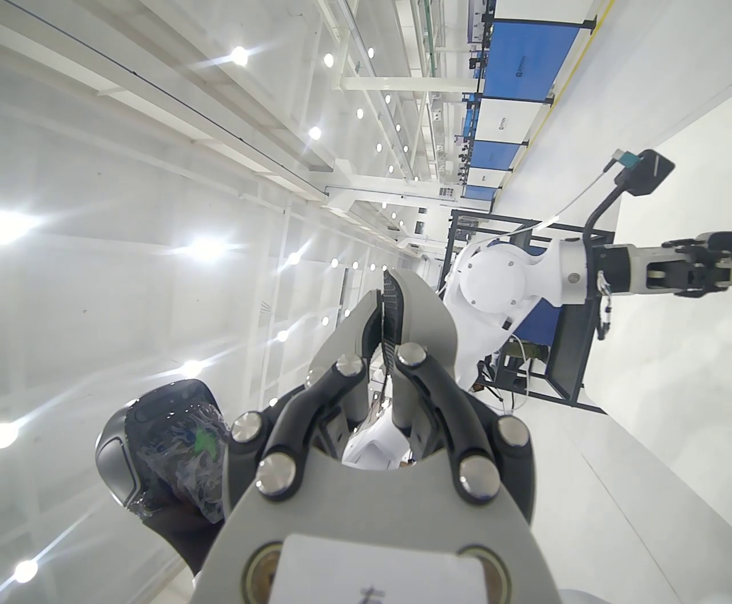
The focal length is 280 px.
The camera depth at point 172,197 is 3.01 metres.
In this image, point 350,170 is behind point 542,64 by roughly 1.86 metres.
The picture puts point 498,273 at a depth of 0.32 metres.
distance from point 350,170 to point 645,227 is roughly 5.14 metres
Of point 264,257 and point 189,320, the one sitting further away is point 264,257.
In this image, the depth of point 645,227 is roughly 0.57 metres.
